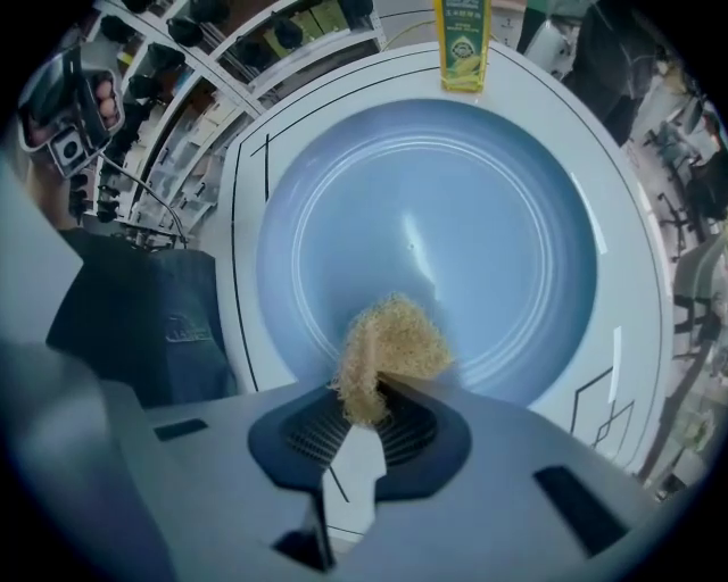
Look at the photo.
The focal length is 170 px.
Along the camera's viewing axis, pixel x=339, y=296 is 13.5 cm out.
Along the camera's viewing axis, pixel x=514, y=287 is 9.3 cm out.
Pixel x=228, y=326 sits 20.3 cm from the camera.
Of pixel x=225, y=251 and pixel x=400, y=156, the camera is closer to pixel x=400, y=156.
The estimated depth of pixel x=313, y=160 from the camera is 13.1 cm.
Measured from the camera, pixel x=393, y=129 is 11.7 cm away.
